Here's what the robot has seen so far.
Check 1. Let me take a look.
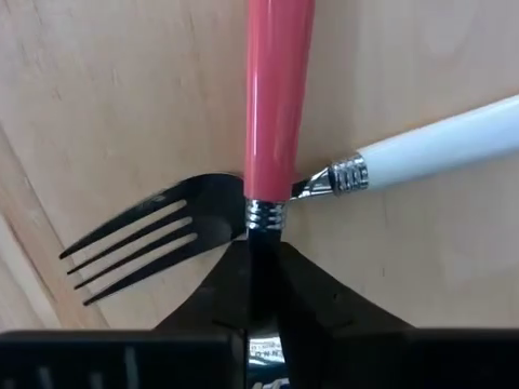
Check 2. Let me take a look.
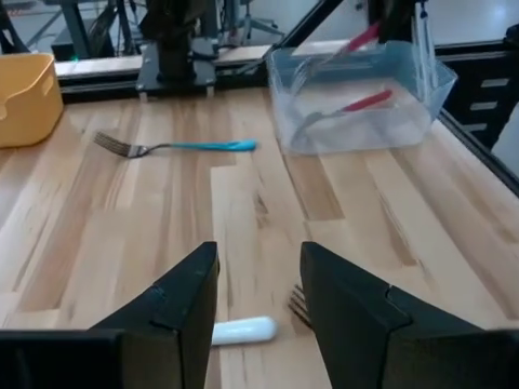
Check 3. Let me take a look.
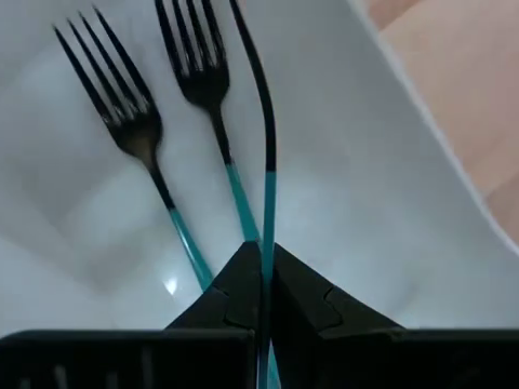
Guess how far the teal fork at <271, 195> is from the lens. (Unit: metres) 0.155 meters
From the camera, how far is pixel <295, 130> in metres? 0.156 meters
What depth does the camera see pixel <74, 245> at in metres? 0.145 meters
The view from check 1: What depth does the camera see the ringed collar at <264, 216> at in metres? 0.098 meters
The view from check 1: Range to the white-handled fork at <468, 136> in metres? 0.111 meters
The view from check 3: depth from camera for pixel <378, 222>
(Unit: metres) 0.162 meters
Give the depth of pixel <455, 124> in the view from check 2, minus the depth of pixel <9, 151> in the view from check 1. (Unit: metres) 0.396 meters
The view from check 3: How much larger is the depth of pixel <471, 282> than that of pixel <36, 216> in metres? 0.025 meters
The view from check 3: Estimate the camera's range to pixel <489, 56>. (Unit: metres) 0.163 meters
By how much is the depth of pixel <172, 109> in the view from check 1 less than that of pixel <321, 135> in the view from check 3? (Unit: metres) 0.059 meters
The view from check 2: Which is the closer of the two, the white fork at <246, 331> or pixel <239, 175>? the white fork at <246, 331>
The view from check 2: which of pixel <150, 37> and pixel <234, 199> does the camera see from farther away pixel <150, 37>
